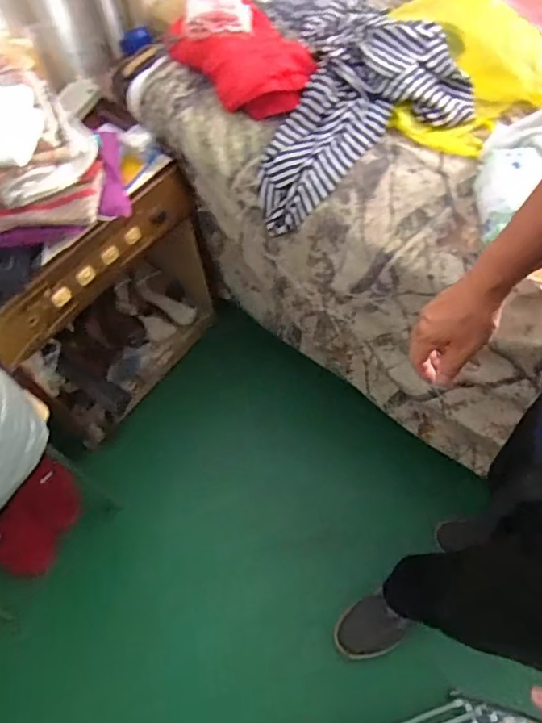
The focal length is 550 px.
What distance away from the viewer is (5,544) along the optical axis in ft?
4.320

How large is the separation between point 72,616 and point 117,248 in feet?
2.700

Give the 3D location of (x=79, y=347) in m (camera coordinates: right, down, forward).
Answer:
(-0.507, -0.040, 1.452)

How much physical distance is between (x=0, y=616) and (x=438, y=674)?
97.1 cm

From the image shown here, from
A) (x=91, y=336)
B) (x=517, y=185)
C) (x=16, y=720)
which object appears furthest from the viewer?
(x=91, y=336)

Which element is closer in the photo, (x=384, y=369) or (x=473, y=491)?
(x=384, y=369)

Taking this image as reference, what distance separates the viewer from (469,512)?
1326 mm

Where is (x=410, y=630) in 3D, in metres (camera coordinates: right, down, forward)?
(0.306, 0.583, 1.251)

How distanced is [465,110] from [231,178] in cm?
44.8

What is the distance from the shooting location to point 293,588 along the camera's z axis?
131.0 cm

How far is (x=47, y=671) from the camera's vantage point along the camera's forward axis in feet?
4.063

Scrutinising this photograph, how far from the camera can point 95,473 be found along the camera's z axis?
134.5 cm

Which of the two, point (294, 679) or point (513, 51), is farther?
point (294, 679)

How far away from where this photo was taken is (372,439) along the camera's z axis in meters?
1.456

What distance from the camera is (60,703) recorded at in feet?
4.011

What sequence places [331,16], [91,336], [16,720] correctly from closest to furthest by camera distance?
[331,16]
[16,720]
[91,336]

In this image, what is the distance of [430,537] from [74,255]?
1017 mm

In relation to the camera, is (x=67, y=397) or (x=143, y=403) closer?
(x=67, y=397)

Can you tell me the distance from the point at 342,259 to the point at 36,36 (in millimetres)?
735

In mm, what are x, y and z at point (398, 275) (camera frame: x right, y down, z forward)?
(220, -149, 927)

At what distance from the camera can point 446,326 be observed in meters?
0.580

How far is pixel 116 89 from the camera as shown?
1130mm

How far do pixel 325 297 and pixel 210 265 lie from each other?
38.5 cm
